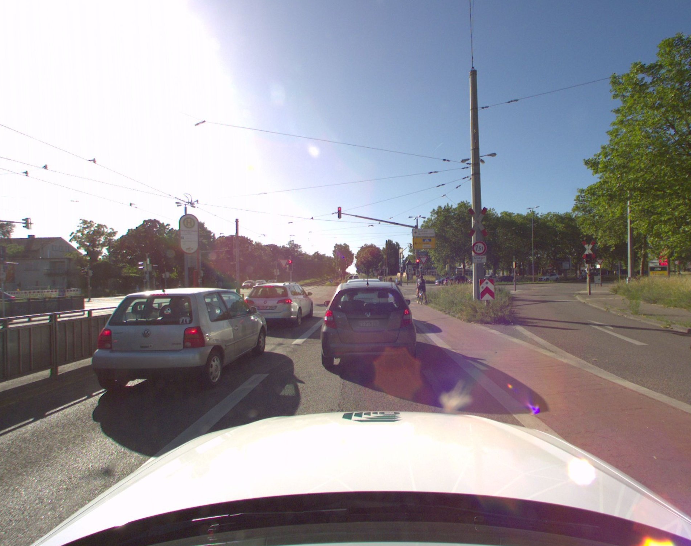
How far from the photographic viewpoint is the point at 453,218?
74729mm

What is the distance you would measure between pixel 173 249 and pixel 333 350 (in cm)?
6647

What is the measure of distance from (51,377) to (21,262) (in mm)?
83406

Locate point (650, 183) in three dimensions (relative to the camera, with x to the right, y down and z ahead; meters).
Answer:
(17.03, -4.90, 18.56)

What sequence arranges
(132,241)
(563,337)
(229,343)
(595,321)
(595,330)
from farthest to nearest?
(132,241), (595,321), (595,330), (563,337), (229,343)

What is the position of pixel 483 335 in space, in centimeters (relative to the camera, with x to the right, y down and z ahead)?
(374, 166, 920)

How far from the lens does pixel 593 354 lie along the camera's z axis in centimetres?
675

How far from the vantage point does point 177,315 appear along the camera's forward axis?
237 inches

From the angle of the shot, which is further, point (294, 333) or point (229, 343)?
point (294, 333)

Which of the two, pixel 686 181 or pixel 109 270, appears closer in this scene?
pixel 686 181

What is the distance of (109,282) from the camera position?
60770 millimetres

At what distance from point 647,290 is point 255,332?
67.7 ft

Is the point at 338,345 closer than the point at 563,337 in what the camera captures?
Yes

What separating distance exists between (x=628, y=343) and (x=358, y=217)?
21.7m

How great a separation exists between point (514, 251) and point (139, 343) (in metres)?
81.8

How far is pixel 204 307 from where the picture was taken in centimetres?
524

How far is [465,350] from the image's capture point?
7.31 metres

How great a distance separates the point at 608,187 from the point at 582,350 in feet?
62.0

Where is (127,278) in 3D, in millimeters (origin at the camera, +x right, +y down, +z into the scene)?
(-43757, 1060, 73875)

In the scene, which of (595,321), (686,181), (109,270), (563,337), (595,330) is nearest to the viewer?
(563,337)

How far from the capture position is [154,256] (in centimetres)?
6712

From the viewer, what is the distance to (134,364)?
16.0 ft

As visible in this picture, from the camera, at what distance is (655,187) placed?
701 inches
